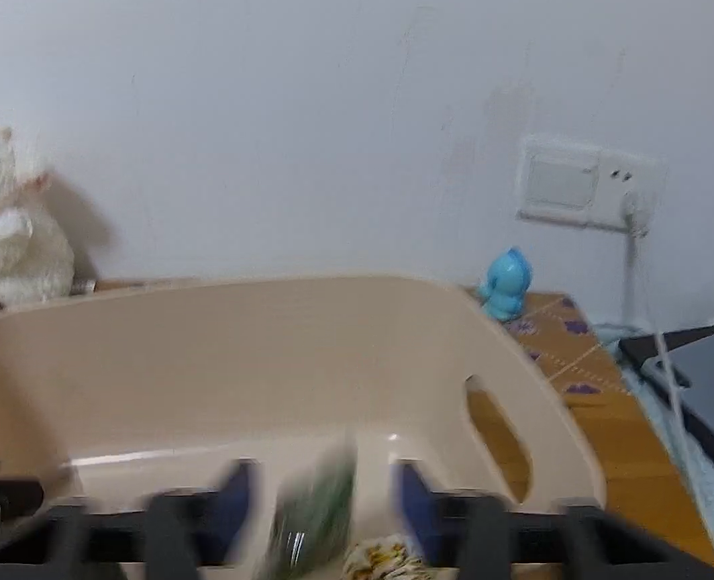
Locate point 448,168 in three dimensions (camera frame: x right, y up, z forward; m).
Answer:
(0.092, 0.123, 0.491)

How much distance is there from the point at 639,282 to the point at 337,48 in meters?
0.423

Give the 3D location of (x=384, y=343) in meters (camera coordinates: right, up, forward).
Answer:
(0.016, -0.031, 0.290)

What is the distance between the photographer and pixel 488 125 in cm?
47.1

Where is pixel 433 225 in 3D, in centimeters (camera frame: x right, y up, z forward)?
(7.9, 6.8, 51.7)

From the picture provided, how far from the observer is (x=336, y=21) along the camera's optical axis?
0.430 m

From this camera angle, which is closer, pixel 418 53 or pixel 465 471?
pixel 465 471

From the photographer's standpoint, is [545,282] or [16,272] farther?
[545,282]

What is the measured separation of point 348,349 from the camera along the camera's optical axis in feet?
0.948

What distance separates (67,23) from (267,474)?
1.614ft

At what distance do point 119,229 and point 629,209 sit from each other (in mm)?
565

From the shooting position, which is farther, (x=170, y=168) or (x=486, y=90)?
(x=170, y=168)

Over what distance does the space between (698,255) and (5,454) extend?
2.307 feet

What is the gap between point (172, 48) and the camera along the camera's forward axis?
0.437 m

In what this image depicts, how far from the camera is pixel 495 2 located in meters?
0.415

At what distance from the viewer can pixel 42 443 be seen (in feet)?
0.861

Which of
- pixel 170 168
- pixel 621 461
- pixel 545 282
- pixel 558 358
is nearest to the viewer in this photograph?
pixel 621 461

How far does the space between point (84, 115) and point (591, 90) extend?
52.7 centimetres

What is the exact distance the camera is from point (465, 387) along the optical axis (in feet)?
0.831

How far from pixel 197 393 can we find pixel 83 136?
0.362 metres

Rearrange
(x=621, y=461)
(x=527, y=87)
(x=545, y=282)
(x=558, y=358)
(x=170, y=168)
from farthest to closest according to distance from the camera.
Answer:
(x=545, y=282)
(x=170, y=168)
(x=527, y=87)
(x=558, y=358)
(x=621, y=461)

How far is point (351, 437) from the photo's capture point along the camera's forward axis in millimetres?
307

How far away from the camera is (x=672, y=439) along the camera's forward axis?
0.391 meters
